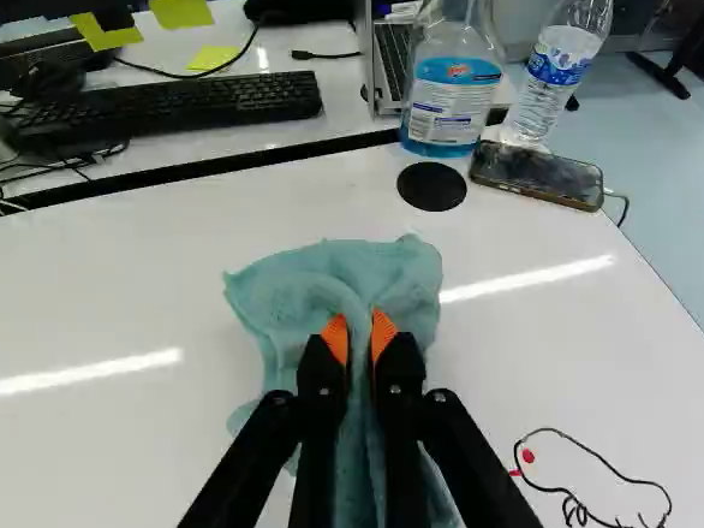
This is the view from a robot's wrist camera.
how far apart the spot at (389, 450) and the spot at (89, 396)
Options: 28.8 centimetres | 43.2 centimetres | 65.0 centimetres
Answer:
28.8 centimetres
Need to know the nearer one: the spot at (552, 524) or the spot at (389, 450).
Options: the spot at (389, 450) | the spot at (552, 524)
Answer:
the spot at (389, 450)
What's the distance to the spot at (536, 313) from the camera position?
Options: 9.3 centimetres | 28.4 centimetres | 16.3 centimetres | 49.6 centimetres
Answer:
28.4 centimetres
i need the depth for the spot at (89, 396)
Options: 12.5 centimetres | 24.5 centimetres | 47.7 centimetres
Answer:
24.5 centimetres
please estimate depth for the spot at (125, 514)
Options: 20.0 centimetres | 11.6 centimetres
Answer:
20.0 centimetres
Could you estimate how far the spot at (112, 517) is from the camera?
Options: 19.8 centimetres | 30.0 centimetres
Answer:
19.8 centimetres
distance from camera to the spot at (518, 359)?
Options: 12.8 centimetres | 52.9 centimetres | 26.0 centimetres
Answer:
26.0 centimetres
